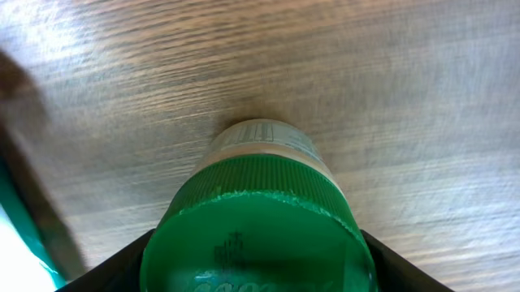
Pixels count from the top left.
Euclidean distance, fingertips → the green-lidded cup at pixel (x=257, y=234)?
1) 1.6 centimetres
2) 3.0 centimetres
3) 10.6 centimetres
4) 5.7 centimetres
2
